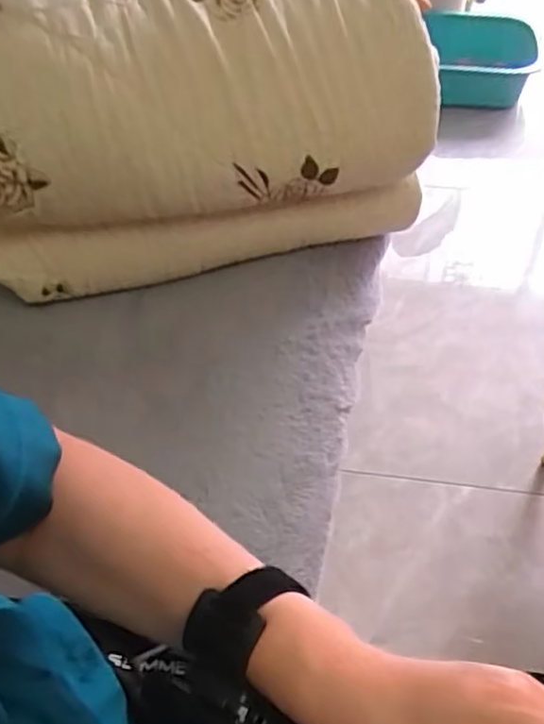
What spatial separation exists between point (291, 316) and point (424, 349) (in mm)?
531

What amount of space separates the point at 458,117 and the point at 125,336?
1.376 meters

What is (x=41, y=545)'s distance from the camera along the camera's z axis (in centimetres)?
35.1

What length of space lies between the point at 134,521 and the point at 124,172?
0.413 m

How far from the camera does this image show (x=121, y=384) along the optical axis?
728 millimetres

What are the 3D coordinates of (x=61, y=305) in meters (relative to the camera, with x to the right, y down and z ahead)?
(-0.245, -0.064, 0.806)

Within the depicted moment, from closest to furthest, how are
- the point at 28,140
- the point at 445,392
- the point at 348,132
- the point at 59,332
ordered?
the point at 28,140 → the point at 348,132 → the point at 59,332 → the point at 445,392

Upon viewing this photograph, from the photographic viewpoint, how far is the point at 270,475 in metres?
0.643

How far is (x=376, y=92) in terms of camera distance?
0.701 meters

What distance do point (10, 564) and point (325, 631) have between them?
185 millimetres

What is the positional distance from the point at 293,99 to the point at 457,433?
0.637 metres

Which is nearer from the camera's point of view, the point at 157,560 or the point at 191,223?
the point at 157,560

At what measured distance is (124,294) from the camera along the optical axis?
81.7cm

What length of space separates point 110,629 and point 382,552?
62.7cm

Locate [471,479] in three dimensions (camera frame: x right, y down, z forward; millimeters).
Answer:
(321, 190, 1043)

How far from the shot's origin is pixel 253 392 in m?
0.708

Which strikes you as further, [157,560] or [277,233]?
[277,233]

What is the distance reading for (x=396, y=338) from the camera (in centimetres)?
126.3

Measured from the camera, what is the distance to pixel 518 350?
1191mm

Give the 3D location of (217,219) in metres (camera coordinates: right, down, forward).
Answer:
(-0.060, -0.160, 0.776)

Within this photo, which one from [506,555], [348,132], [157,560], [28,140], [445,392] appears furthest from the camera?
[445,392]

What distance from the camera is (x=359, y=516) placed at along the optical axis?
1025 mm

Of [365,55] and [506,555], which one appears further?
[506,555]
